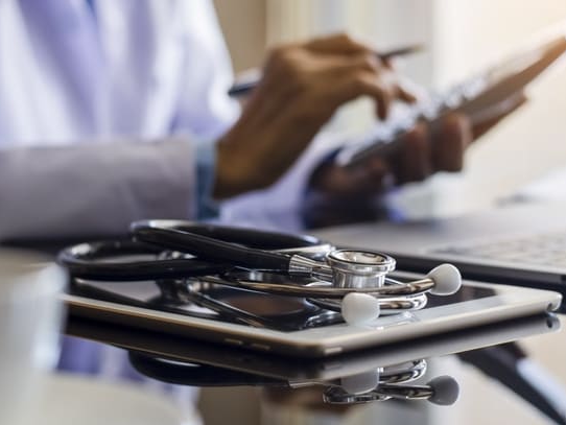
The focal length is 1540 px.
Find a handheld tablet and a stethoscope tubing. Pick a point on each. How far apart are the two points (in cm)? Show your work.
Handheld tablet: pixel (299, 323), depth ≈ 73.8 cm
Stethoscope tubing: pixel (186, 241), depth ≈ 79.8 cm
Gap across the image ≈ 7.0 cm
Depth gap = 79.8 − 73.8 = 6.0 cm
Straight-line distance = √(gap across the image² + depth gap²) = √(7.0² + 6.0²) = 9.2 cm
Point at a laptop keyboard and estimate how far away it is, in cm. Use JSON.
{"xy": [547, 250], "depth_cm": 100.3}
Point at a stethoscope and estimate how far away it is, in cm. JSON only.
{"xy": [259, 267], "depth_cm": 77.9}
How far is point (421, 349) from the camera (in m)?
0.743
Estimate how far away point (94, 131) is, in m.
1.520
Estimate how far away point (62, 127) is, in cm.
149.2
